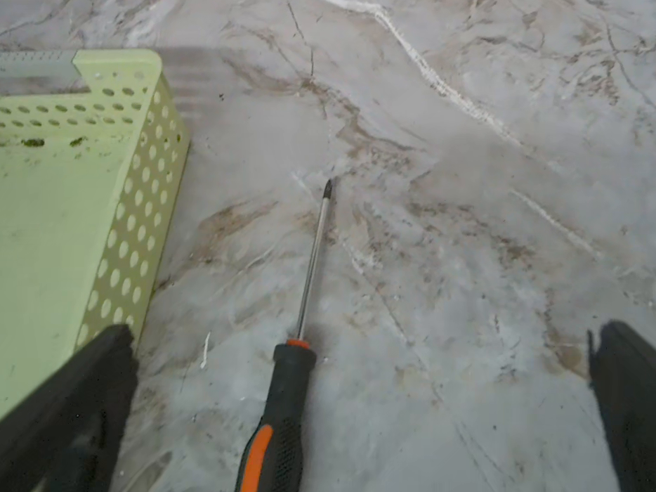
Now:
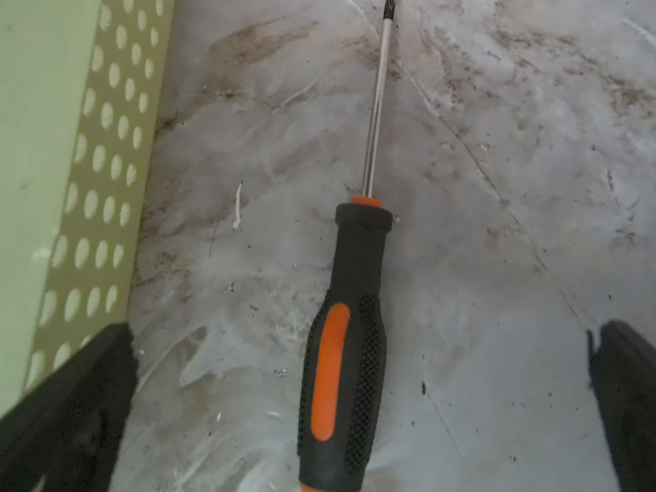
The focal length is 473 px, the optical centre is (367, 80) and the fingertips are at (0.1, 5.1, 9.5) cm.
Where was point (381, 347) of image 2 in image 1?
[297, 465]
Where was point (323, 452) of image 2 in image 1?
out of view
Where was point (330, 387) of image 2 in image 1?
[250, 491]
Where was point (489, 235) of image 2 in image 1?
[397, 372]
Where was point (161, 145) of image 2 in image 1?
[155, 301]
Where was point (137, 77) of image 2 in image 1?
[141, 250]
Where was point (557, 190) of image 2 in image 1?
[453, 333]
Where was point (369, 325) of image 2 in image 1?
[286, 443]
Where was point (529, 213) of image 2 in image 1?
[430, 353]
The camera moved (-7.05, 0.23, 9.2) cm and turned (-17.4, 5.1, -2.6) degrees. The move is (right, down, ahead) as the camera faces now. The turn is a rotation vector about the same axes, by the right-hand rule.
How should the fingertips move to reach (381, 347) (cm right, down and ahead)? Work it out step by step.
Match in image 1: (297, 465)
Lens distortion: small
Without the rotation = (297, 465) rotated by (17.4, -5.1, 2.6) degrees = (256, 269)
Disparity in x = 256 - 381 = -125 px
Pixels from centre = 256 - 367 = -111 px
Depth = (focal length * move right - pixels from centre * move ahead) / disparity = (473 * (-7.05) - (-111) * 9.2) / (-125) = (-3334.65 - (-1021.2)) / (-125) = -2313.45 / (-125) = 18.5 cm
Right of the camera ~ 0.5 cm
Down from the camera ~ 9.8 cm
Offset = (right, down, depth) - fingertips = (0.5, 9.8, 18.5) - (0.1, 5.1, 9.5) = (0.4, 4.7, 9.0) cm
Is that point where the fingertips would close? no
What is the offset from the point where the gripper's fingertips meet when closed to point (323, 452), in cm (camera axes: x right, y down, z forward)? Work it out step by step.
Match in image 1: out of view, so can't triangulate
Estimated depth ~ 16.3 cm
Right of the camera ~ -1.5 cm
Down from the camera ~ 12.0 cm
Offset = (right, down, depth) - fingertips = (-1.5, 12.0, 16.3) - (0.1, 5.1, 9.5) = (-1.6, 6.9, 6.8) cm
Is that point where the fingertips would close? no
